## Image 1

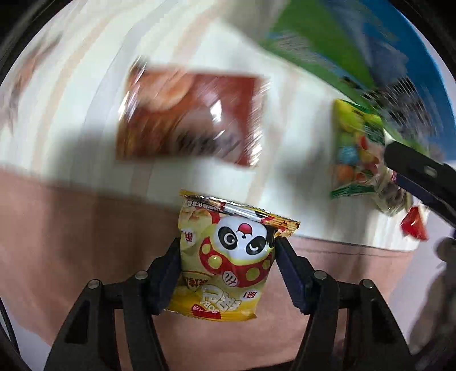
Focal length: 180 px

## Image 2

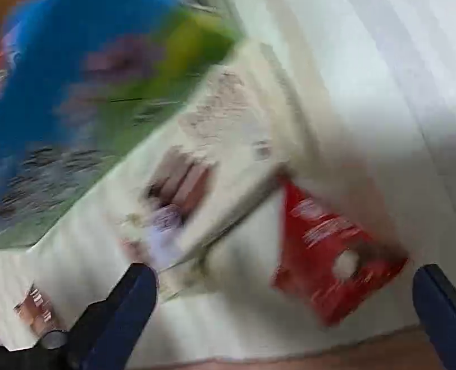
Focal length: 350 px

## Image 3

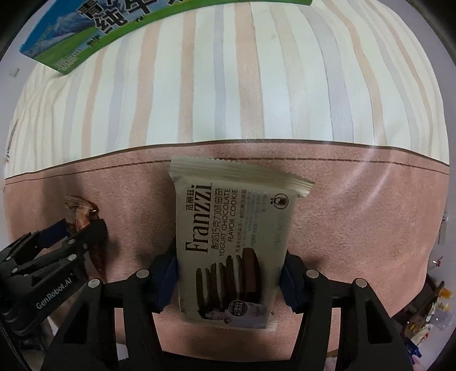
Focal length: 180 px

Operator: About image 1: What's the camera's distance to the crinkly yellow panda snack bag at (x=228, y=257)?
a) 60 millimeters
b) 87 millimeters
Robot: b
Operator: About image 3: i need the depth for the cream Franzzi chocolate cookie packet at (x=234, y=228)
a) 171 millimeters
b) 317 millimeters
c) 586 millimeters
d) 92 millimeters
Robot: d
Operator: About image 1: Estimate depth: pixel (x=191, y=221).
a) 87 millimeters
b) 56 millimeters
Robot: a
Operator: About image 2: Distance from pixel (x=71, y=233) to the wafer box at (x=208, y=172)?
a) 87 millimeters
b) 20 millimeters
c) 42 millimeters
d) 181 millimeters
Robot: d
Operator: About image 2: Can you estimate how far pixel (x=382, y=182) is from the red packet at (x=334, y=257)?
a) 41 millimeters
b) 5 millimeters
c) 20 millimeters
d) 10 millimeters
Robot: a
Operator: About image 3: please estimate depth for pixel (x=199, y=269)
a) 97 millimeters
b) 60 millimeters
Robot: a
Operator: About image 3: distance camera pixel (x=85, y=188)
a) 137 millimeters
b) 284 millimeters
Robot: a
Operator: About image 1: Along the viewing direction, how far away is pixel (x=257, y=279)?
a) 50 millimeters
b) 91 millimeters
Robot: b
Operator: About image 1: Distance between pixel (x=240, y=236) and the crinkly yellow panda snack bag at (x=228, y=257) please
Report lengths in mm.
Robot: 13 millimeters
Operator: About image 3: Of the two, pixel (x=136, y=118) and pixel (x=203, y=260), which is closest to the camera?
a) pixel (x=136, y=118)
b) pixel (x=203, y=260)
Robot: b
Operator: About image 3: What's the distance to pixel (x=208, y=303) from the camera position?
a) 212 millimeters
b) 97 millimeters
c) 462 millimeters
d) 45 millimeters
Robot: b
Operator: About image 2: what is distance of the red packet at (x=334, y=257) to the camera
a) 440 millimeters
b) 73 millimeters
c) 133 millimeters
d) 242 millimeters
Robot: c
